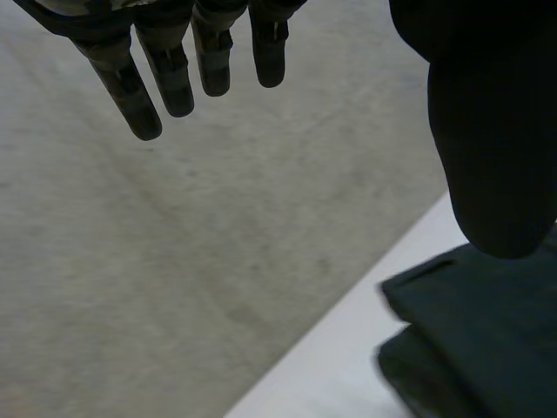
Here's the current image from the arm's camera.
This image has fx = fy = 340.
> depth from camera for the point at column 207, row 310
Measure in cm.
56.7 centimetres.
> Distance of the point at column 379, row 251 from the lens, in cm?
70.6 centimetres.
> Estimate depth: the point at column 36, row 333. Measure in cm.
48.1 centimetres.
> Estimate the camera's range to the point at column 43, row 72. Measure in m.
0.559 metres.
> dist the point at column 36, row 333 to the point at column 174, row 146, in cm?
35.3 centimetres.
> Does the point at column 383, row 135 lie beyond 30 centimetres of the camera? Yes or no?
Yes.
